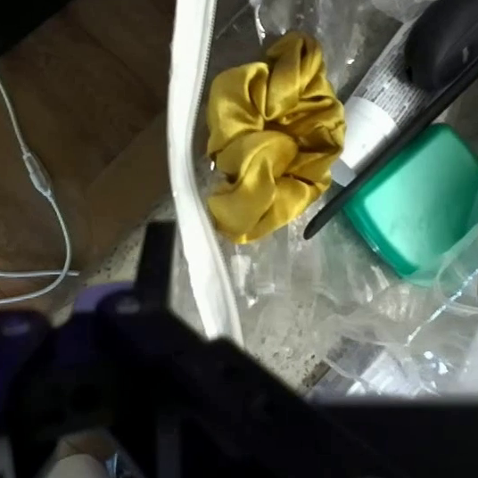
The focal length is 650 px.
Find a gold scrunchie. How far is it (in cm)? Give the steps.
Pixel: (276, 114)
Edges: (274, 44), (277, 228)
Size in pixels = sqrt((277 - 274)**2 + (228 - 44)**2) = 184 px
True size ~ 8.6 cm
Depth = focal length * true size / size in pixels = 650 * 8.6 / 184 = 30.4 cm
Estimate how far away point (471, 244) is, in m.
0.254
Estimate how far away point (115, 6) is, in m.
1.181
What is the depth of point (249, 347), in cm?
37.4
